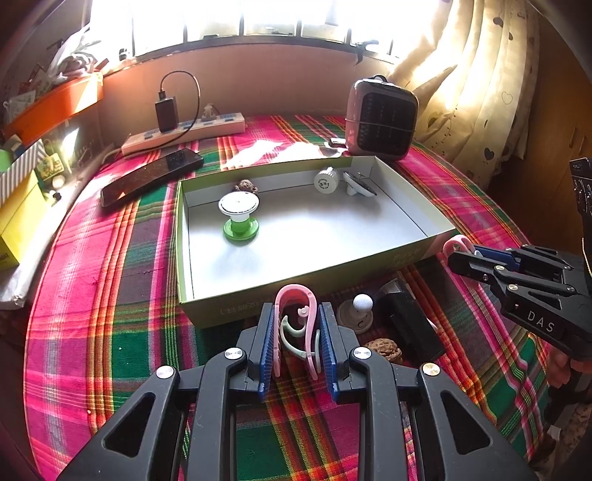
Input: Give me the range from the camera to the green-based spool at (239,215).
Output: 17.6 cm
Input: Give me the range from the camera to the spot at pixel (398,165).
Output: 33.9 cm
Input: Give me the range from the camera to the spot at pixel (177,383).
Output: 6.1 cm
Input: Give me the range from the camera to the spot at pixel (437,277).
Output: 18.8 cm
